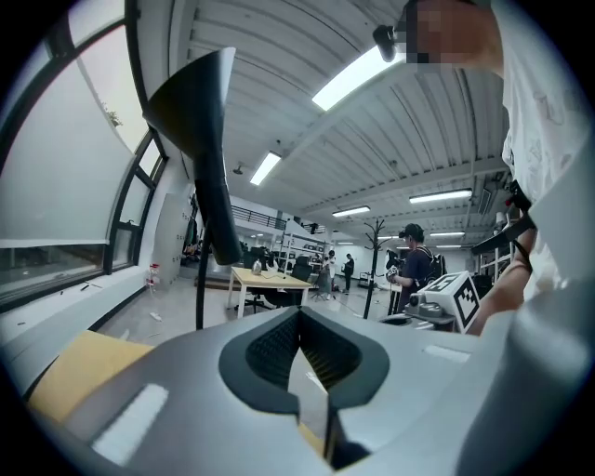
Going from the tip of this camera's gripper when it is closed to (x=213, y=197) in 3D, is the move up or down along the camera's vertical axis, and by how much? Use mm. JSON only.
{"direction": "up", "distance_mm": 108}

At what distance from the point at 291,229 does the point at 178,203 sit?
345.7 centimetres

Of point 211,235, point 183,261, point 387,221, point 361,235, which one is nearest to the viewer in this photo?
point 211,235

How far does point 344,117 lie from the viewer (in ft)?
4.586

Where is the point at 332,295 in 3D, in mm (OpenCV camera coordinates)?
(1203, 1873, 4404)

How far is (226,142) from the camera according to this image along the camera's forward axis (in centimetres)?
208.0

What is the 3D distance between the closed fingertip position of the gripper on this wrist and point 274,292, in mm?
2293

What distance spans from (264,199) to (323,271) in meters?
2.852

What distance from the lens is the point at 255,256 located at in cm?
261.3

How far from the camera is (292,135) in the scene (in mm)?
1846

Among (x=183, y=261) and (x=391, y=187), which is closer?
(x=391, y=187)

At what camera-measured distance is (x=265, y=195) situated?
4237mm

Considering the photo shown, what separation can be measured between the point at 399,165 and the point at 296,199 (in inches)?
115.57

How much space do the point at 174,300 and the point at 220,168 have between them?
275.7 centimetres

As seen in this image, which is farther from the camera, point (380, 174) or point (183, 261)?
point (183, 261)

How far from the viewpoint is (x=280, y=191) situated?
155.21 inches

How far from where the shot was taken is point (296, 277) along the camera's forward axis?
7.685ft

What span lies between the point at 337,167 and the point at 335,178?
1.201 feet

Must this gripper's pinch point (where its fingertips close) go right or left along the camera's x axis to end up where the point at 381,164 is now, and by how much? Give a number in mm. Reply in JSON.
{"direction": "right", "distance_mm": 1494}

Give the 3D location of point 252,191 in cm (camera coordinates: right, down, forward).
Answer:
(-130.0, -142.9, 394.7)

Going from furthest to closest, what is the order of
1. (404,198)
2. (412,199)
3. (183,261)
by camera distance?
(183,261)
(404,198)
(412,199)

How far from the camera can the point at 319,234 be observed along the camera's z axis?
5.050 m

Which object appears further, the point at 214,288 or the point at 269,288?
the point at 214,288

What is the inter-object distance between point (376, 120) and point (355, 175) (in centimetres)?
130.9

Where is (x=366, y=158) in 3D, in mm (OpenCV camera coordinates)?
(1199, -1371, 2045)

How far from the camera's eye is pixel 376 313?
2965mm

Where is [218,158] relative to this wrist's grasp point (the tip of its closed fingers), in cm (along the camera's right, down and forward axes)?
(-11.0, -15.9, 4.5)
